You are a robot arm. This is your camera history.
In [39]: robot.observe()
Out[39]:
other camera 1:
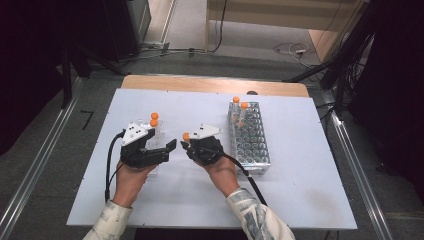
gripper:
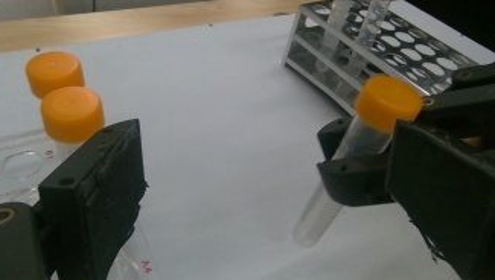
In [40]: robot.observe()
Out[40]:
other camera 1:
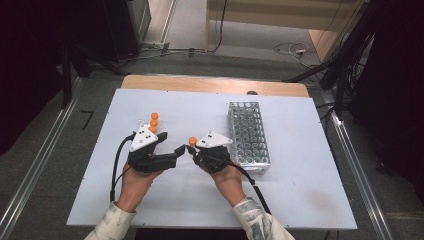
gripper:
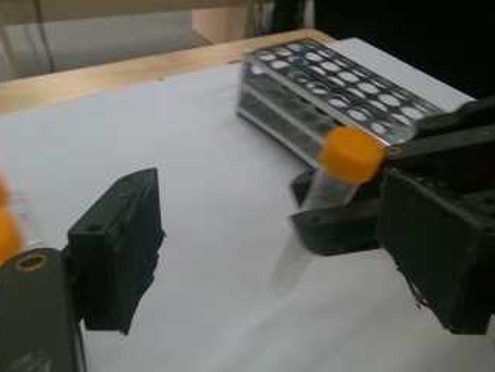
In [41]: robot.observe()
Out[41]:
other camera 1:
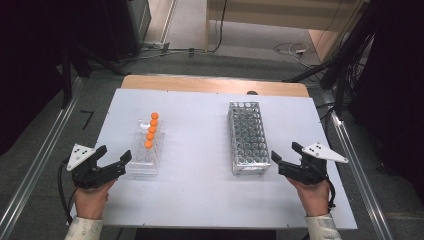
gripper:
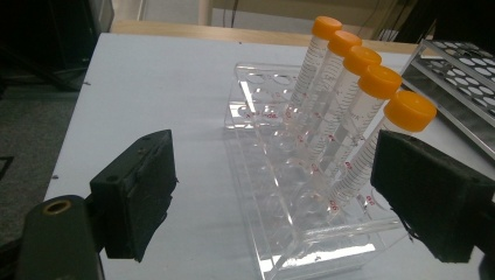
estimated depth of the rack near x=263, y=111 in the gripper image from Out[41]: 18.0 cm
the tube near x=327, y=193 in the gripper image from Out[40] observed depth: 13.6 cm
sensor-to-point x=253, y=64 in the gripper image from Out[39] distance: 37.5 cm
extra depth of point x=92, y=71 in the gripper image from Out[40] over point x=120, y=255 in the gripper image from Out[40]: 37.5 cm
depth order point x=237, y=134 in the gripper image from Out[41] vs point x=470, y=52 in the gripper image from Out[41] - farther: point x=470, y=52 in the gripper image from Out[41]
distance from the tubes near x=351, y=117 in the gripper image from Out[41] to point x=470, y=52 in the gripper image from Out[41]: 34.9 cm
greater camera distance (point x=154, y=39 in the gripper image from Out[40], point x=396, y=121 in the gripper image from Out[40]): point x=154, y=39 in the gripper image from Out[40]
